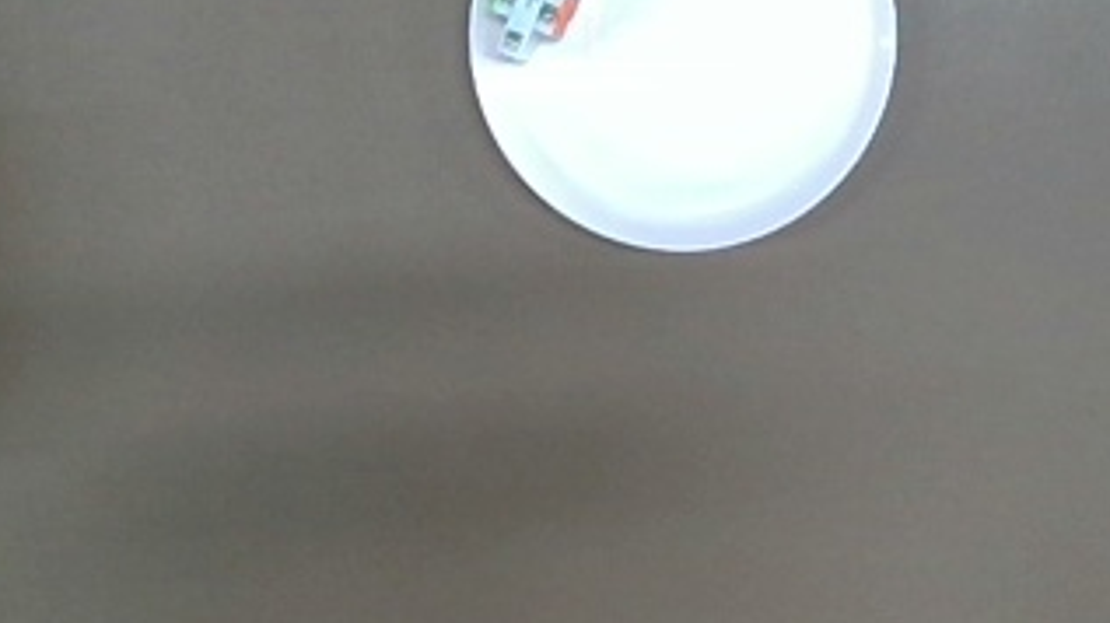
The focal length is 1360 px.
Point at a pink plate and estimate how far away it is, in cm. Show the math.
Location: (730, 96)
Edges: (470, 36), (898, 36)
Span in pixels = 898 − 470 = 428 px
Actual span ≈ 18.4 cm
Distance = focal length × actual span ÷ span in pixels = 1360 × 18.4 ÷ 428 = 58.5 cm
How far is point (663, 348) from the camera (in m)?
0.613
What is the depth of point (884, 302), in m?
0.608
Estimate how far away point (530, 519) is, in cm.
62.2
